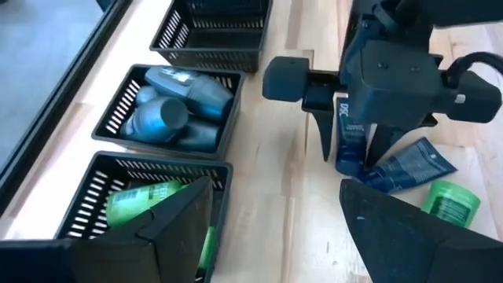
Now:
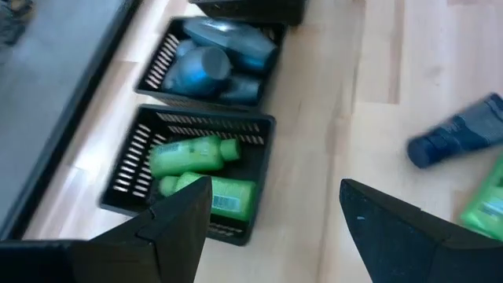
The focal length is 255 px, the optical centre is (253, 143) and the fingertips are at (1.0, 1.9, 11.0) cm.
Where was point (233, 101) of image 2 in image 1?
[191, 148]
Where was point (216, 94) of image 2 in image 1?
[175, 141]
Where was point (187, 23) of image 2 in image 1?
[148, 71]
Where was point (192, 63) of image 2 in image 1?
[152, 113]
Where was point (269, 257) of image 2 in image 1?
out of view
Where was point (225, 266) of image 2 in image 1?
out of view
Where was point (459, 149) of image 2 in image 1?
[393, 187]
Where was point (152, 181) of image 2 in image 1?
[108, 230]
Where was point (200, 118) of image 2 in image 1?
[160, 164]
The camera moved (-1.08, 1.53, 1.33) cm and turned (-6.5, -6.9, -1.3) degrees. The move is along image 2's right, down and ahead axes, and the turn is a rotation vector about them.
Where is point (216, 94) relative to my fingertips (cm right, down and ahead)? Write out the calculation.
Match in image 1: (175, 141)
Lens distortion: small
Without the rotation = (175, 141) rotated by (6.5, 6.9, 1.3) degrees = (207, 111)
Parallax in y = 111 - 94 = 17 px
Pixels from centre = 111 - 143 = -32 px
Depth = (focal length × move down - pixels from centre × move ahead) / parallax = (255 × 1.53 - (-32) × 1.33) / 17 = (390.15 - (-42.56)) / 17 = 432.71 / 17 = 25.5 cm
Right of the camera = (x - centre x) × depth / focal length = (216 - 253) × 25.5 / 255 = -3.7 cm
Down from the camera = (y - centre y) × depth / focal length = (94 - 143) × 25.5 / 255 = -4.9 cm
Offset = (right, down, depth) - fingertips = (-3.7, -4.9, 25.5) - (1.0, 1.9, 11.0) = (-4.7, -6.8, 14.5) cm
Between the fingers? no
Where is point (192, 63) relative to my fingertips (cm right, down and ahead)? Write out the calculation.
Match in image 1: (152, 113)
Lens distortion: small
Without the rotation = (152, 113) rotated by (6.5, 6.9, 1.3) degrees = (185, 83)
Parallax in y = 83 - 63 = 20 px
Pixels from centre = 83 - 143 = -60 px
Depth = (focal length × move down - pixels from centre × move ahead) / parallax = (255 × 1.53 - (-60) × 1.33) / 20 = (390.15 - (-79.8)) / 20 = 469.95 / 20 = 23.5 cm
Right of the camera = (x - centre x) × depth / focal length = (192 - 253) × 23.5 / 255 = -5.6 cm
Down from the camera = (y - centre y) × depth / focal length = (63 - 143) × 23.5 / 255 = -7.4 cm
Offset = (right, down, depth) - fingertips = (-5.6, -7.4, 23.5) - (1.0, 1.9, 11.0) = (-6.6, -9.3, 12.5) cm
Between the fingers? no
